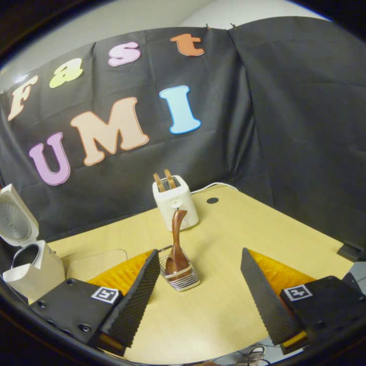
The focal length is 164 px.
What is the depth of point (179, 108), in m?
0.78
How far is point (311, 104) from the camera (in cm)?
54.2
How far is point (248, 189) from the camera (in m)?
0.97
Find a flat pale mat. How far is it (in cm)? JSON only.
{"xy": [97, 262], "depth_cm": 45.5}
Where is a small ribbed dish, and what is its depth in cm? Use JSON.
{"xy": [182, 279], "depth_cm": 31.5}
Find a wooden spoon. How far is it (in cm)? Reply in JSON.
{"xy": [177, 239], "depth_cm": 35.5}
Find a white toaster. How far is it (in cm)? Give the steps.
Position in the image: (175, 201)
Edges: (157, 206), (190, 194)
Size in the image = sqrt((190 - 157)^2 + (206 - 194)^2) = 35 px
Physical size ≈ 12.0 cm
Depth = focal length * physical size / size in the image = 164 * 12.0 / 35 = 56.2 cm
